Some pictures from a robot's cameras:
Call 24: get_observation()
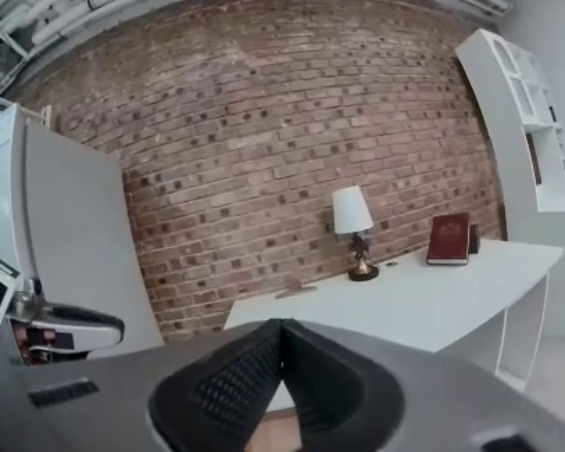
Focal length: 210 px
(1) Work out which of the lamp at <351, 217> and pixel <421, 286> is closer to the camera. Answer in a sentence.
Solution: Of the lamp at <351, 217> and pixel <421, 286>, the lower depth value goes to pixel <421, 286>.
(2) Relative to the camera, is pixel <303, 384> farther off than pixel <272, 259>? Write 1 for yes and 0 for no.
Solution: 0
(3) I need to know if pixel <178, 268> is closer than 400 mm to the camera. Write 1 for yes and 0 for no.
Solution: 0
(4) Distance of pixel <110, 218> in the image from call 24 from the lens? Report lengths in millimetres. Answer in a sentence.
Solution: From where the picture was taken, pixel <110, 218> in the image from call 24 is about 671 mm away.
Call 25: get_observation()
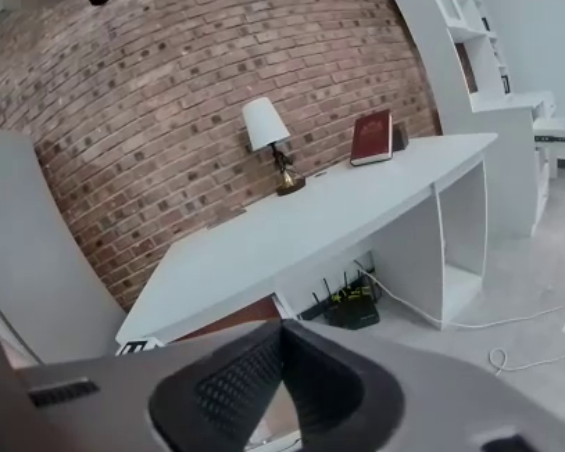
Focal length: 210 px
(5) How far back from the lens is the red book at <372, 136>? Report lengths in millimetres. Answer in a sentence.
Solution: The z-distance from the camera to the red book at <372, 136> is 707 mm.
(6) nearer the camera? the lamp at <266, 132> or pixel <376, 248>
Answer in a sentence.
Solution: In the depth comparison of the lamp at <266, 132> and pixel <376, 248>, the closer one is the lamp at <266, 132>.
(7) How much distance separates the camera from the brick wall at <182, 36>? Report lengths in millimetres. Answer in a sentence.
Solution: The distance from the camera to the brick wall at <182, 36> is 652 mm.
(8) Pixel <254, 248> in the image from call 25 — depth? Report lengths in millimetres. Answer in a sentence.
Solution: From the lens, pixel <254, 248> in the image from call 25 is about 487 mm away.
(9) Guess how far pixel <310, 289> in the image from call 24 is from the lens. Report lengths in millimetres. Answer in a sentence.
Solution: Pixel <310, 289> in the image from call 24 sits 851 mm from the camera.
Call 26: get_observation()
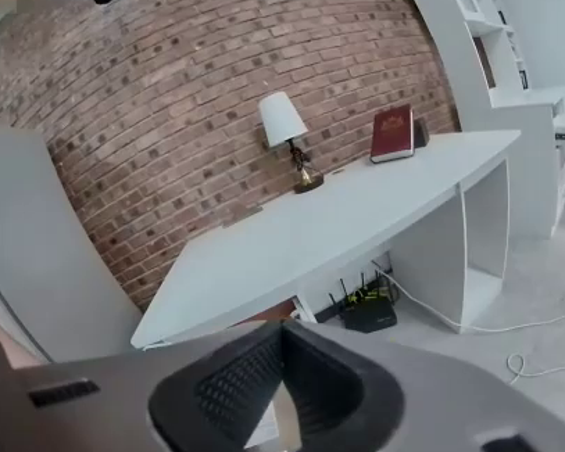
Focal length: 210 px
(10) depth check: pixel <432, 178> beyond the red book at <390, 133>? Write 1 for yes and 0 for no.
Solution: 0
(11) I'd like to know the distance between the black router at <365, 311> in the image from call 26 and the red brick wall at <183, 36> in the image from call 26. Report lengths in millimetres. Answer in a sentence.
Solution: The direct distance between the black router at <365, 311> in the image from call 26 and the red brick wall at <183, 36> in the image from call 26 works out to 1537 mm.
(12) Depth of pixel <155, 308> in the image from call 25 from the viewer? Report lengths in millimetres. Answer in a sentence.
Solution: The distance between the lens and pixel <155, 308> in the image from call 25 is 404 mm.
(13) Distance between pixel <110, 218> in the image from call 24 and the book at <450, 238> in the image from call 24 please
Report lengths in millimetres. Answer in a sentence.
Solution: Between pixel <110, 218> in the image from call 24 and the book at <450, 238> in the image from call 24, the distance is 1314 mm.
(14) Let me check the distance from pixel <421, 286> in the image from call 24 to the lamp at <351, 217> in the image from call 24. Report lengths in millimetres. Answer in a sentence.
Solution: Going straight from pixel <421, 286> in the image from call 24 to the lamp at <351, 217> in the image from call 24 covers 348 mm.
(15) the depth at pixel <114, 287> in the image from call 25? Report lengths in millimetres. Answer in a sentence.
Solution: The z-distance from the camera to pixel <114, 287> in the image from call 25 is 833 mm.
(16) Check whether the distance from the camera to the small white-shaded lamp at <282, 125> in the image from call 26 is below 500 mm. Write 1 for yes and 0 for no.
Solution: 0
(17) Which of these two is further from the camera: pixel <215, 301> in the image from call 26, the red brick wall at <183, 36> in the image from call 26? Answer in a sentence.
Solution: Comparing the red brick wall at <183, 36> in the image from call 26 and pixel <215, 301> in the image from call 26, the more distant object is the red brick wall at <183, 36> in the image from call 26.
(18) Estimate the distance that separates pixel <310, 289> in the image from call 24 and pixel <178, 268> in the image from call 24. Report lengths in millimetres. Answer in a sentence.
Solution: The segment joining pixel <310, 289> in the image from call 24 and pixel <178, 268> in the image from call 24 has a length of 596 mm.
